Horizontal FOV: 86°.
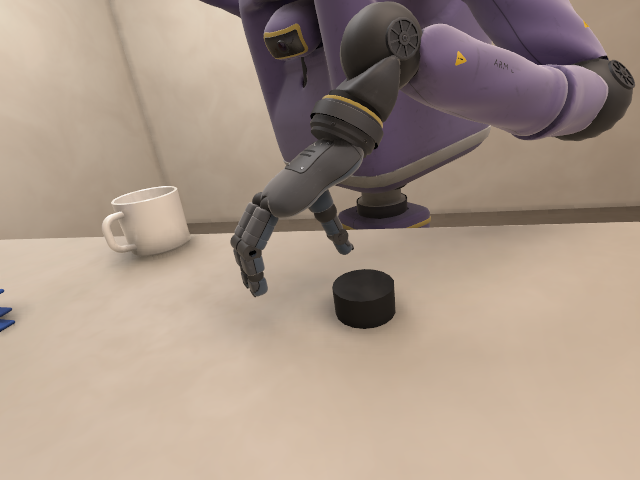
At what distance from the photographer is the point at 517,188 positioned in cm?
241.1

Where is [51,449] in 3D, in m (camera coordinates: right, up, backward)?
(-0.188, -0.147, -0.239)

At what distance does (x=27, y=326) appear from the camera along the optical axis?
39.7 cm

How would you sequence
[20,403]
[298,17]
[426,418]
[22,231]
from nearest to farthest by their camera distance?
[426,418]
[20,403]
[298,17]
[22,231]

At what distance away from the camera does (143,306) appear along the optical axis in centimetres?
40.5

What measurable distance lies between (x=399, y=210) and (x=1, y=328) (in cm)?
73.5

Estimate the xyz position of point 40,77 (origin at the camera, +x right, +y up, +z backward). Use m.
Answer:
(-1.704, 0.990, -2.077)

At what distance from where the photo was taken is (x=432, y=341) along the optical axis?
0.289 metres

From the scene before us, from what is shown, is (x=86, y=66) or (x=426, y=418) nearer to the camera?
(x=426, y=418)

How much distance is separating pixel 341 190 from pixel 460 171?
889 millimetres

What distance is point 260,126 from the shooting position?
2.673 m

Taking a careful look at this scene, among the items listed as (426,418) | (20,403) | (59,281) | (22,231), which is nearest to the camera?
(426,418)

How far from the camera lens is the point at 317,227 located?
8.804 ft

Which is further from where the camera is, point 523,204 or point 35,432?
point 523,204

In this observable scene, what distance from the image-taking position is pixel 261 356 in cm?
29.9

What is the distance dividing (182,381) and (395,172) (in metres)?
0.470

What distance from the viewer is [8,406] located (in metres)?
0.283

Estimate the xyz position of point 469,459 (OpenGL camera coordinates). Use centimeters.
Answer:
(8.6, -12.7, -19.6)

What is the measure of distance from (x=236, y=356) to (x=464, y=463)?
192 mm

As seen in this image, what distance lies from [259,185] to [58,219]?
1396 millimetres

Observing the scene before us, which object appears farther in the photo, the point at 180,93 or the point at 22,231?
the point at 180,93

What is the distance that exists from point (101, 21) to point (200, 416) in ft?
10.536

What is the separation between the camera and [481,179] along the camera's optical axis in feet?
8.018
